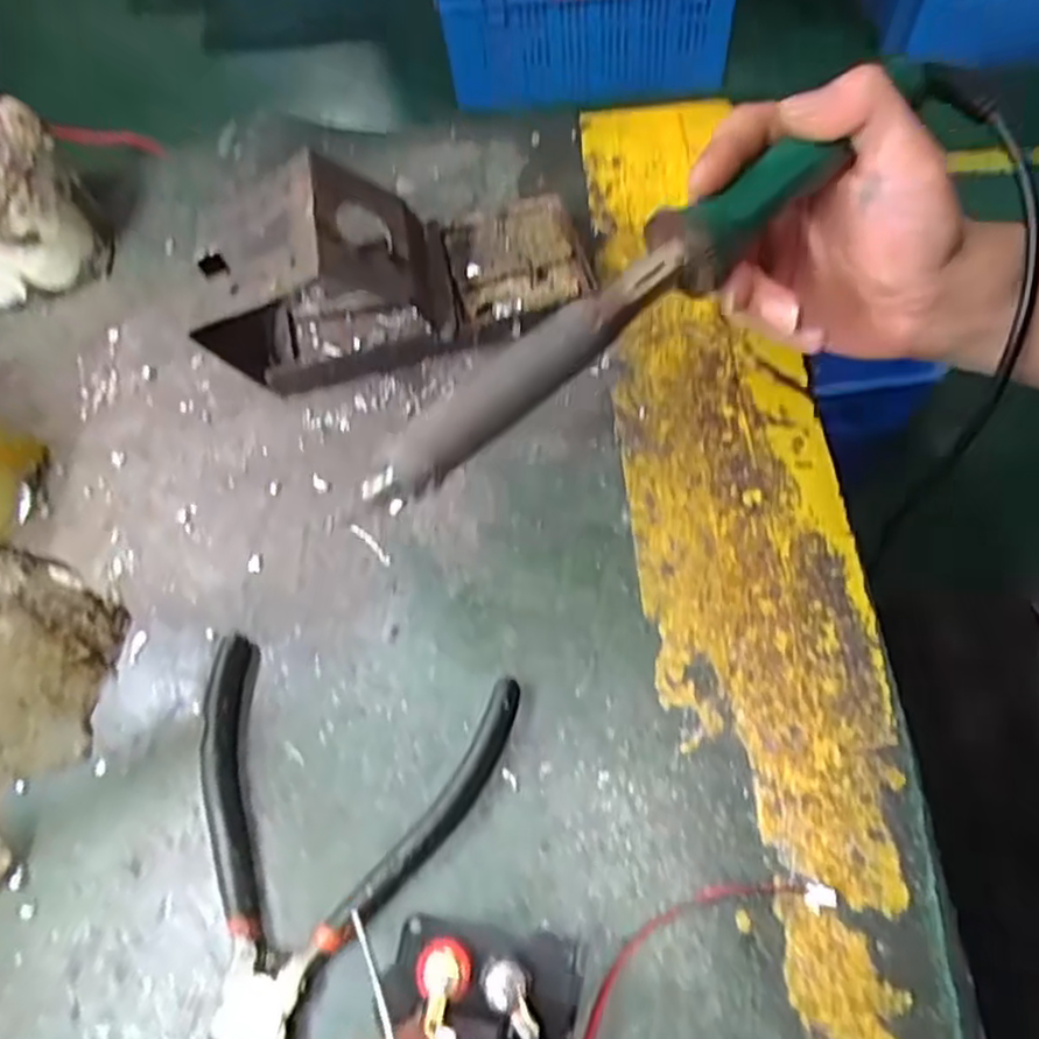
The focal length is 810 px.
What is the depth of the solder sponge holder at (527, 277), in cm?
40.5
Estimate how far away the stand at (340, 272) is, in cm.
36.3
